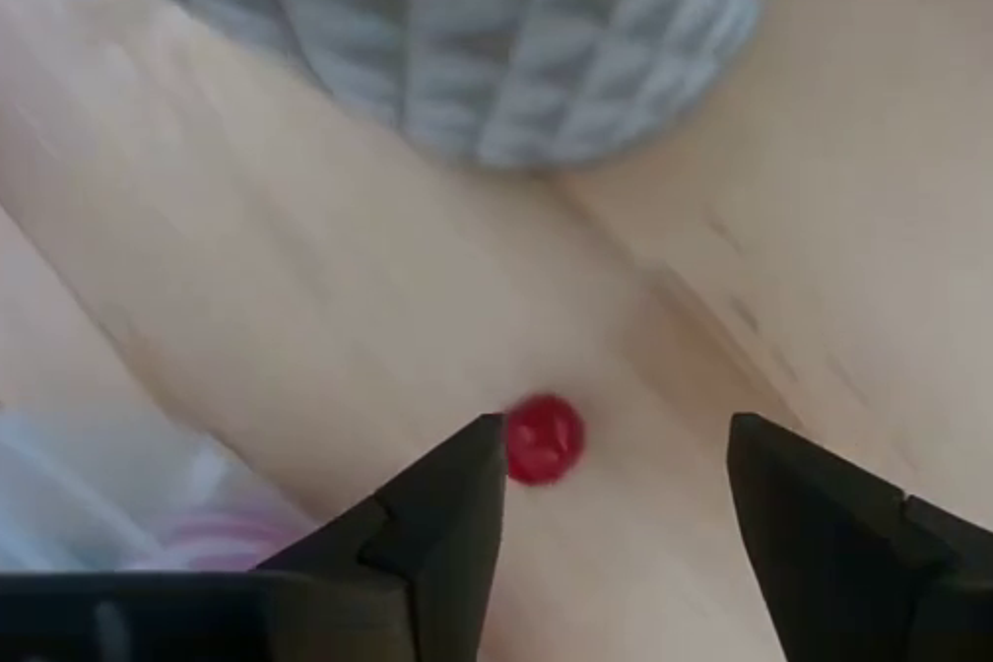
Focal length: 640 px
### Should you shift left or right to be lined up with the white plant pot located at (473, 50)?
Left.

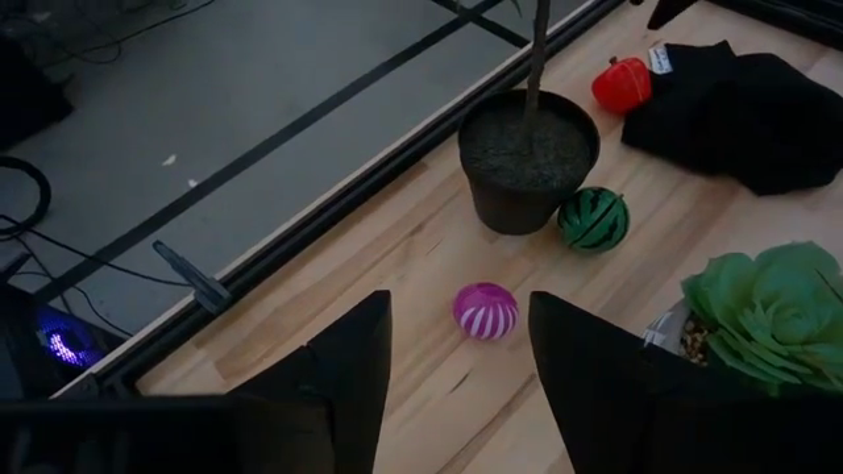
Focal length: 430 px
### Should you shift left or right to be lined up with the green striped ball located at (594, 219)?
Right.

